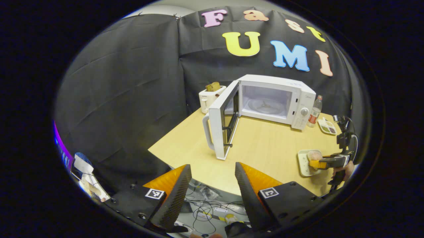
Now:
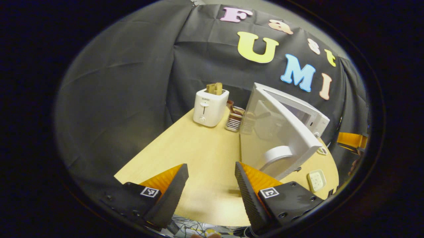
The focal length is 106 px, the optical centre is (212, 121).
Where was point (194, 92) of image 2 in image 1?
hidden
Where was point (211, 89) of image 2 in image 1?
[209, 88]
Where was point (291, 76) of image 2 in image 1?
[283, 60]
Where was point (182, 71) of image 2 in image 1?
[192, 77]
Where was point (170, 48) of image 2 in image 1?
[176, 61]
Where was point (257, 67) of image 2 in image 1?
[250, 60]
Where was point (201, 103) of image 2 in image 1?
[202, 99]
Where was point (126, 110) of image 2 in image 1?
[156, 112]
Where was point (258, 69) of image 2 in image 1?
[252, 61]
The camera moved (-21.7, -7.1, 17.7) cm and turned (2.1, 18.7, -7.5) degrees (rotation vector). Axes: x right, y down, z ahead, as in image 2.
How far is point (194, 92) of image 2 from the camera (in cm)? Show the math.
Same point in image 1: hidden, so can't triangulate
Estimated depth ≈ 86.5 cm
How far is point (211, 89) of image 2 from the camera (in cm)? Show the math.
Same point in image 1: (209, 88)
Lens distortion: too large to triangulate
Estimated depth ≈ 51.9 cm
